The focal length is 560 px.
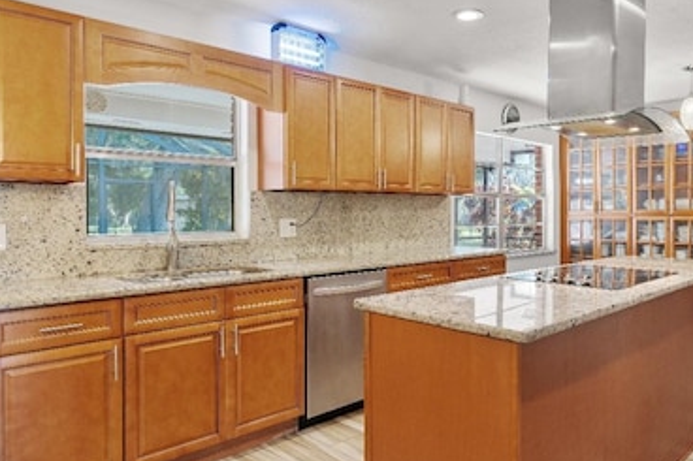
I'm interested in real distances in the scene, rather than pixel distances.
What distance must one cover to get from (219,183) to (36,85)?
1.23 meters

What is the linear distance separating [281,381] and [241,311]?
1.50 ft

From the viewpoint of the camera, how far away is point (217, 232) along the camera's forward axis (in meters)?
3.57

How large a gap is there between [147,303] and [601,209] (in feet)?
16.1

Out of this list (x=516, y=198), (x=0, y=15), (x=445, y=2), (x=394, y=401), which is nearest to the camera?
(x=394, y=401)

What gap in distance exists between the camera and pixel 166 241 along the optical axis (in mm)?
3276

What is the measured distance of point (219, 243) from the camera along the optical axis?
136 inches

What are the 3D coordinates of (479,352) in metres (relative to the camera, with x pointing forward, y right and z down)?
(1.67, 0.41, 0.37)

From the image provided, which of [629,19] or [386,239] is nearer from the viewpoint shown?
[629,19]

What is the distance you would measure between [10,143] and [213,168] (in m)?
1.22

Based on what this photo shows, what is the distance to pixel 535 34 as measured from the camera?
3.57 metres

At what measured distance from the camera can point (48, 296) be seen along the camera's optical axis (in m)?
2.29

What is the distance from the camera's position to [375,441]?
204cm

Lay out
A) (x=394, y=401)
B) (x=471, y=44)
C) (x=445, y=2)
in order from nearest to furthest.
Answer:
(x=394, y=401)
(x=445, y=2)
(x=471, y=44)

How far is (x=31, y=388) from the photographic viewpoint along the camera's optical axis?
2287 millimetres

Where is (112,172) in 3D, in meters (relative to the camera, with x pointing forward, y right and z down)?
(3.19, -1.26, -0.33)

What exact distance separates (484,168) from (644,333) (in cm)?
352

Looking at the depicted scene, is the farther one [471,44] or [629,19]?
[471,44]

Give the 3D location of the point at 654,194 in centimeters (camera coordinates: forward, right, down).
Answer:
(541, 314, -37)

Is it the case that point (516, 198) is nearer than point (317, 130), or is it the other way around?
point (317, 130)

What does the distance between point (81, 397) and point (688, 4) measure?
3591mm

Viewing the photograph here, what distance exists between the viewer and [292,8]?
324 cm

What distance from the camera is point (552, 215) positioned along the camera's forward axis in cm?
621
